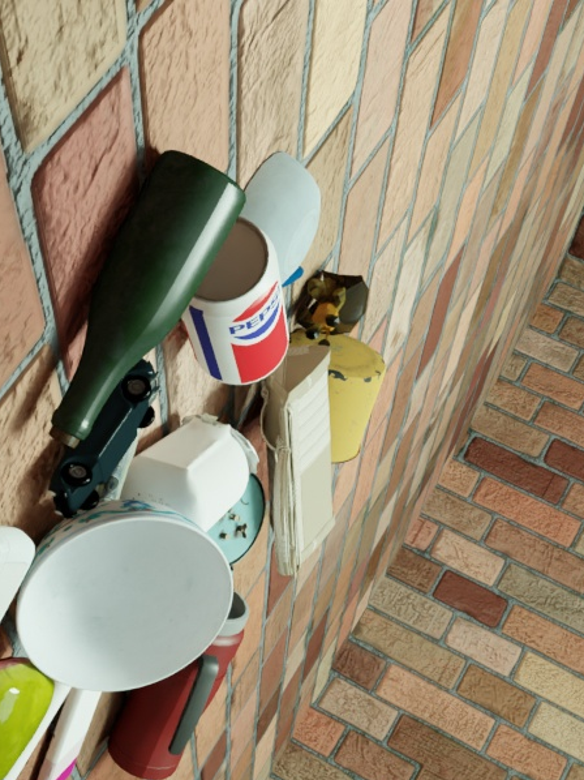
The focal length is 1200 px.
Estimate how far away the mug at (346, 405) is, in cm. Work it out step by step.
Opposite edges: (301, 331), (351, 460)
Real size ≈ 13.1 cm
Size in pixels = √((351 − 301)² + (460 − 331)²) = 138 px
Distance from the camera = focal length × real size ÷ size in pixels = 1200 × 13.1 ÷ 138 = 113.9 cm
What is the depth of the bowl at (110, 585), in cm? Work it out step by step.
Opposite edges: (16, 596), (231, 596)
Real size ≈ 14.5 cm
Size in pixels = 231 − 16 = 215 px
Distance from the camera = focal length × real size ÷ size in pixels = 1200 × 14.5 ÷ 215 = 80.9 cm
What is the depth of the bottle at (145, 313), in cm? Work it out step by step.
Opposite edges: (209, 165), (55, 439)
Real size ≈ 17.8 cm
Size in pixels = √((209 − 55)² + (439 − 165)²) = 314 px
Distance from the camera = focal length × real size ÷ size in pixels = 1200 × 17.8 ÷ 314 = 68.0 cm
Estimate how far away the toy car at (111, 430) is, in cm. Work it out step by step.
Opposite edges: (146, 361), (68, 517)
Real size ≈ 11.0 cm
Size in pixels = √((146 − 68)² + (517 − 361)²) = 174 px
Distance from the camera = focal length × real size ÷ size in pixels = 1200 × 11.0 ÷ 174 = 75.9 cm
